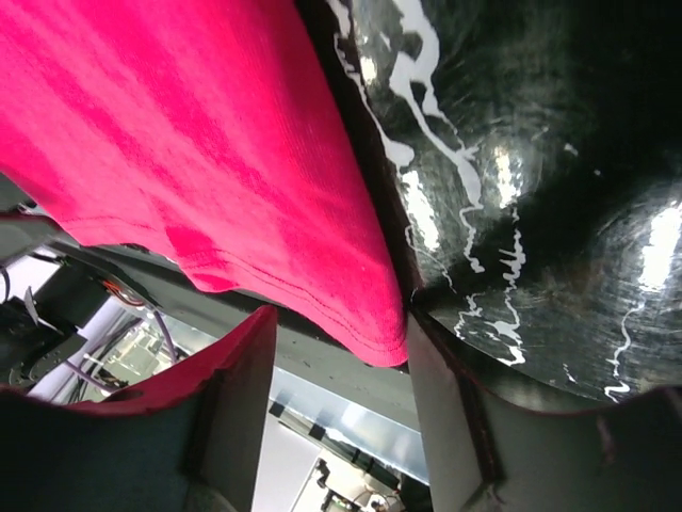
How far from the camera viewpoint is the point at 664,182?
0.064 metres

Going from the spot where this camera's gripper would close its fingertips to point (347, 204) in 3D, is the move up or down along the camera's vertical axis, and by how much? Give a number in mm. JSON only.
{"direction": "up", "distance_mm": 33}

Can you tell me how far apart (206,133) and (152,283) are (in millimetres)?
309

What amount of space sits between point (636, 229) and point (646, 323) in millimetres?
32

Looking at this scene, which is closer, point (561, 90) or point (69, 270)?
point (561, 90)

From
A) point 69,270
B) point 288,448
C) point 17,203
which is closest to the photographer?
point 17,203

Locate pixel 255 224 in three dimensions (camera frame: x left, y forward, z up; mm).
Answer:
(30, 139, 12)

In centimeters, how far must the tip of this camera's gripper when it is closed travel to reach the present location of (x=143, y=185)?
9.5

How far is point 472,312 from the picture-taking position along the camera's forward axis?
12.9cm

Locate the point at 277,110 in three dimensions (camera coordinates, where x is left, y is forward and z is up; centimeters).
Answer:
(1.4, 8.7, 3.2)

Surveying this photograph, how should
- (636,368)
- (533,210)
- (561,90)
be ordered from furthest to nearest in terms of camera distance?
(636,368)
(533,210)
(561,90)

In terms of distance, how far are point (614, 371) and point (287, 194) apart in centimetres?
10.4

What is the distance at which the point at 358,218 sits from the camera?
0.355 feet

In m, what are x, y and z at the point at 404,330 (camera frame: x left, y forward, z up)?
(-0.021, 0.148, -0.025)

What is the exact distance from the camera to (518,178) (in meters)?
0.078

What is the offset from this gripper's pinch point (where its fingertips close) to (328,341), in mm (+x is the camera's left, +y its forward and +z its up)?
(8, 94, -28)

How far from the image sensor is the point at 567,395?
0.468 ft

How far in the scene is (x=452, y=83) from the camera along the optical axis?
0.069 meters

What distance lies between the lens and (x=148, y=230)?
206 millimetres

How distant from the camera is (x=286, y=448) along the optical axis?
206.1 cm

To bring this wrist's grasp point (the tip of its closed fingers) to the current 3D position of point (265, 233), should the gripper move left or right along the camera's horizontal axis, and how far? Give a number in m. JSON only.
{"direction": "left", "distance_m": 0.025}

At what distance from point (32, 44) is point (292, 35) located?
0.100 meters

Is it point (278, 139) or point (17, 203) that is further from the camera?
point (17, 203)

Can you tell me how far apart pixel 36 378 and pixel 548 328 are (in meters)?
0.505

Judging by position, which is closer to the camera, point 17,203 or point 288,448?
point 17,203

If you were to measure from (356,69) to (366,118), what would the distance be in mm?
11

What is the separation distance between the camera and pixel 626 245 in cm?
7.8
